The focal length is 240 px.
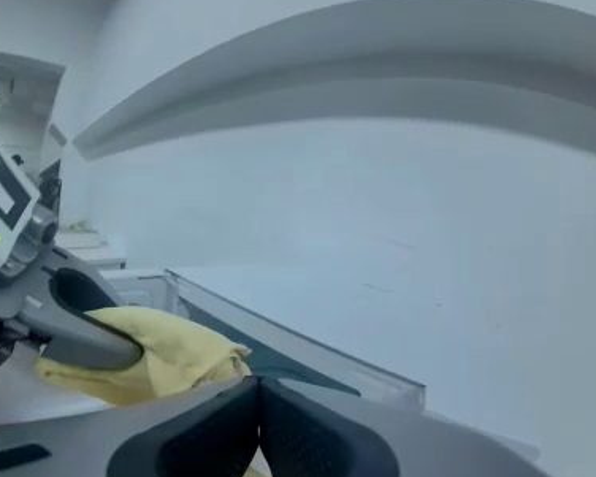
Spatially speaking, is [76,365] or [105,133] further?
[105,133]

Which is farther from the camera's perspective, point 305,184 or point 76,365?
point 305,184

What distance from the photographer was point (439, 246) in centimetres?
42.1

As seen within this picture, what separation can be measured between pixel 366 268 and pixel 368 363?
314 millimetres

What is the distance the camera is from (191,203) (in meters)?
0.755

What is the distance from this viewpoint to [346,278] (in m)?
0.504

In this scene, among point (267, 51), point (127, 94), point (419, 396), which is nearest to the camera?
point (419, 396)

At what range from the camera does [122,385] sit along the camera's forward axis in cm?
13.9

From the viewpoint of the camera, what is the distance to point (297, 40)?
0.454 metres

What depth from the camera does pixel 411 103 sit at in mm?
442

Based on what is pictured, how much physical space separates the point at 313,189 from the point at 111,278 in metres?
0.433

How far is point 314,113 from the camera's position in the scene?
54.1 centimetres

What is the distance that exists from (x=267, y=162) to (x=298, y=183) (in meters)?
0.113

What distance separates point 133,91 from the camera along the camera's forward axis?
0.705 m

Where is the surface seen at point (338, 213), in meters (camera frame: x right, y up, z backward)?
(0.087, 0.054, -0.516)

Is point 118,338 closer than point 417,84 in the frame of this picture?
Yes

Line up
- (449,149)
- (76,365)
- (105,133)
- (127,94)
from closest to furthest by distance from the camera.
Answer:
1. (76,365)
2. (449,149)
3. (127,94)
4. (105,133)

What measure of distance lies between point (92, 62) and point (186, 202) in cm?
158.2

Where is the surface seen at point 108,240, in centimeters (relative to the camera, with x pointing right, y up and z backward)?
(-111.6, 0.9, -115.5)

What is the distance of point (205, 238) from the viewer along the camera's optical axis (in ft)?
2.360

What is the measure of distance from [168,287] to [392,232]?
1.350 feet

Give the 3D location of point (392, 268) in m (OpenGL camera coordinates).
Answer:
(0.185, -0.057, -0.461)

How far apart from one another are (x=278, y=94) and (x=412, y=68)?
1.075 feet
